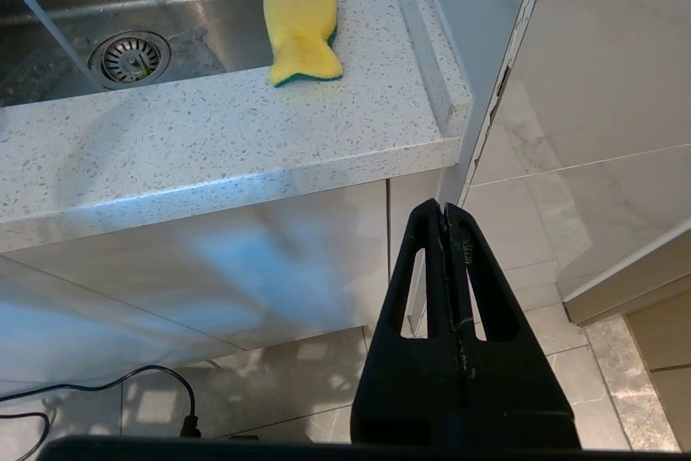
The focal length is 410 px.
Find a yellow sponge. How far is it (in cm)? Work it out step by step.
Location: (302, 20)
Endpoints: (270, 43), (329, 38)
Size in the image = √((329 − 270)² + (43 − 38)²) = 59 px
Actual size ≈ 4.7 cm
Distance = focal length × actual size ÷ size in the image = 410 × 4.7 ÷ 59 = 32.7 cm
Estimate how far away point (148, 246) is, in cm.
39.4
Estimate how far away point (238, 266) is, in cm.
49.9
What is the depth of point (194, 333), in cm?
72.8
